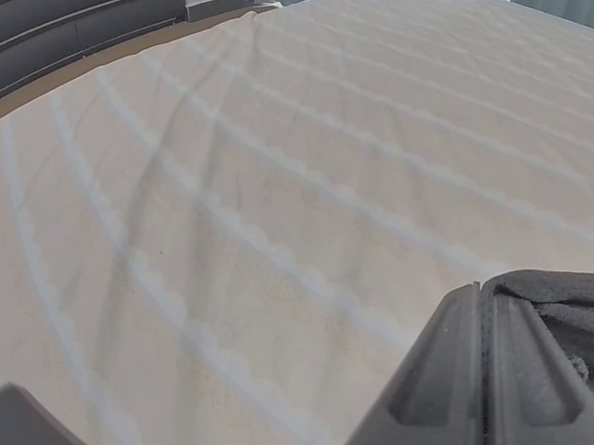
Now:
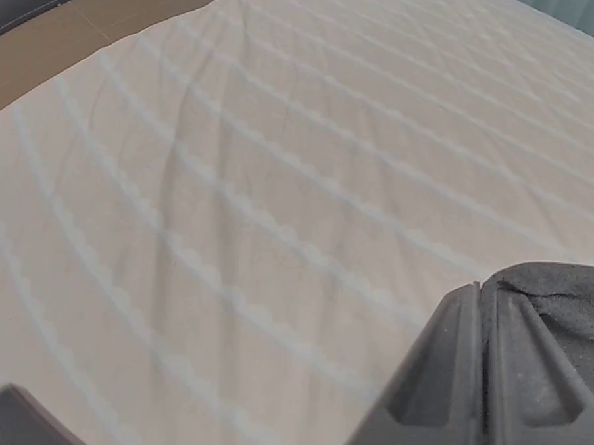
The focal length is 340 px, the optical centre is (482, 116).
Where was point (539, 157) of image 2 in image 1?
out of view
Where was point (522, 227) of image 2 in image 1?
out of view
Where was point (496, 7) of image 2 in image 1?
[528, 18]
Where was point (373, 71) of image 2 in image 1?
[398, 76]
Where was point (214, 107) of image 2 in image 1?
[210, 114]
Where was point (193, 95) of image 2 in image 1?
[189, 104]
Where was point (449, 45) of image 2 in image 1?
[481, 50]
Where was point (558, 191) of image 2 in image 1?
out of view
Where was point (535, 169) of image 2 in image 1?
out of view
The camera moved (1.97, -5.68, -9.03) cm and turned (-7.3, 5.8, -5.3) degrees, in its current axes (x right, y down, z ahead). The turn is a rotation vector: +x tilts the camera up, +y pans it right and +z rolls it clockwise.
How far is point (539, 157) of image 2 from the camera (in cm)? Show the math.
Same point in image 1: out of view, so can't triangulate
Estimated depth: about 51.7 cm
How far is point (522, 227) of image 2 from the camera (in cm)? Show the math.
Same point in image 1: out of view, so can't triangulate
Estimated depth: about 40.3 cm
